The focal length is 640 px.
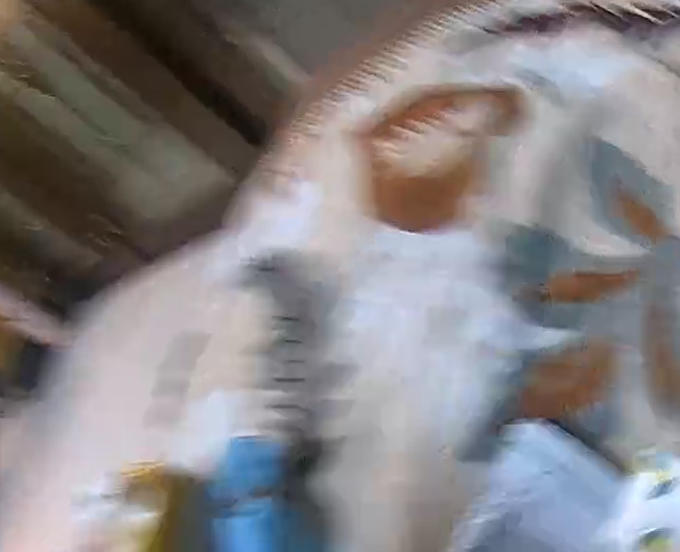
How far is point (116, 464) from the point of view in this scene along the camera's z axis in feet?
5.018

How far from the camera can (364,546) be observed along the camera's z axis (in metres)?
0.238

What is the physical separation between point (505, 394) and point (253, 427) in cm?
15.7

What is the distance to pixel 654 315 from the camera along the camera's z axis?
0.681 ft

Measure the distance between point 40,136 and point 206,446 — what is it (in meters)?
1.621

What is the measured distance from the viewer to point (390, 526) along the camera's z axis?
0.233m

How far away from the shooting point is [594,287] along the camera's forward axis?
232 millimetres

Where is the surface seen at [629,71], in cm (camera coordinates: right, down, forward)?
(13.3, -10.8, 28.7)

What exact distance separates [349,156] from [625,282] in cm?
23.8

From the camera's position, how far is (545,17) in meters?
0.375

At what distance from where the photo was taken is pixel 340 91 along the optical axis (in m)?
0.511

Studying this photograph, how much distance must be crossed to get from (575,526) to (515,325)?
90 mm

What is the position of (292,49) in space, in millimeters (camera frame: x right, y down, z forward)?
(-114, -444, 1218)

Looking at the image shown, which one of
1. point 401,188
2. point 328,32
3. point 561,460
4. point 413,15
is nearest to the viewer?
point 561,460

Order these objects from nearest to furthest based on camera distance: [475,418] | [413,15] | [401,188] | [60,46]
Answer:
[475,418]
[401,188]
[413,15]
[60,46]

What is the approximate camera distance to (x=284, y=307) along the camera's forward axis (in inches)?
14.70

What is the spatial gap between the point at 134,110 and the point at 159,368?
637 millimetres

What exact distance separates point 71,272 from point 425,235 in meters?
2.343

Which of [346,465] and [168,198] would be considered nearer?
[346,465]

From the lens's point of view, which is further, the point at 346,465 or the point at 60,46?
the point at 60,46

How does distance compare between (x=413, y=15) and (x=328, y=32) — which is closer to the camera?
(x=413, y=15)

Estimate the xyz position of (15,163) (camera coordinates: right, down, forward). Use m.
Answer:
(-1.039, -0.403, 1.838)

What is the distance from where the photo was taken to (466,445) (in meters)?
0.227
